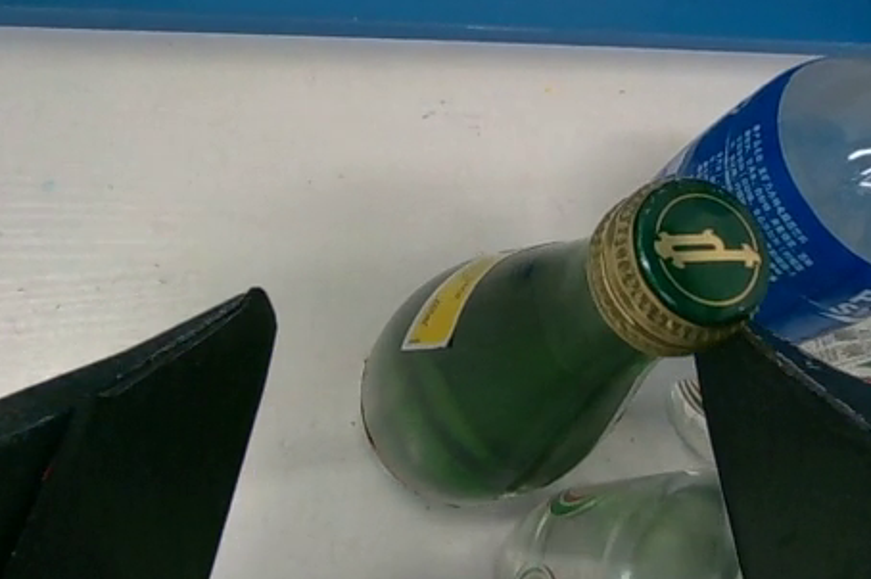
Before grasping the short bottle near (866, 163), should you move the gripper right? (yes/no)
yes

Determine whether the green bottle near (507, 365) is within 2.6 centimeters of the end-effector fingertips. (yes/no)
yes

